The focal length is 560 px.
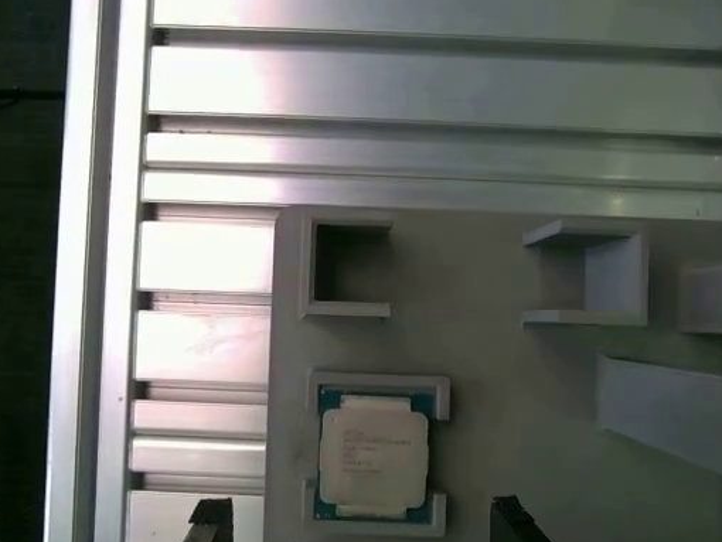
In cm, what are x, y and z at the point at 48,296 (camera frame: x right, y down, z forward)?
(-61.3, 4.9, 106.3)

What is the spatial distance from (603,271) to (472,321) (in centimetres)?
5.6

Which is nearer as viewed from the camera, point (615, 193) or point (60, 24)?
point (615, 193)

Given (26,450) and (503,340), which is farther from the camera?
(26,450)

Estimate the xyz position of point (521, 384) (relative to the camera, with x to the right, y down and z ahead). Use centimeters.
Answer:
(6.9, 4.9, 24.3)

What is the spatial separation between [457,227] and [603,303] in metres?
0.066

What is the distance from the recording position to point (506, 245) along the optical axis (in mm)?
247

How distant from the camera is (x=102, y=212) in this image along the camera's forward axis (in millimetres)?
248

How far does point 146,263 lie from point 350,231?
3.73 inches

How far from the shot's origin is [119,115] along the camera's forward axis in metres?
0.249

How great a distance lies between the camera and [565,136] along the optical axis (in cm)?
26.0

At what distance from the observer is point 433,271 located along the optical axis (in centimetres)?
24.5

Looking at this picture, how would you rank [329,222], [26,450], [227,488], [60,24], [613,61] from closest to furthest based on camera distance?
[329,222], [227,488], [613,61], [26,450], [60,24]

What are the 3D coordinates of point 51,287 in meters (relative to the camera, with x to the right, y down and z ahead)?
(-0.608, 0.033, 1.066)

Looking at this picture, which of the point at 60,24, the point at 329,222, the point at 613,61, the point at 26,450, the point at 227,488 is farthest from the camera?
the point at 60,24

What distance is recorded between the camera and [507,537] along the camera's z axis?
12.2 centimetres

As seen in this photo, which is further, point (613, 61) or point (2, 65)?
point (2, 65)

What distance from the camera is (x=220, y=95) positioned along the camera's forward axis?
25.3 centimetres

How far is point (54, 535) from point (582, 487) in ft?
0.758

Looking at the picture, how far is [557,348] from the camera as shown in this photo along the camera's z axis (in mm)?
245

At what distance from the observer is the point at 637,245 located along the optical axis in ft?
0.689

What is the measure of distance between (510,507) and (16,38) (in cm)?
131.5

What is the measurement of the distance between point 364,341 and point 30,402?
1055 mm
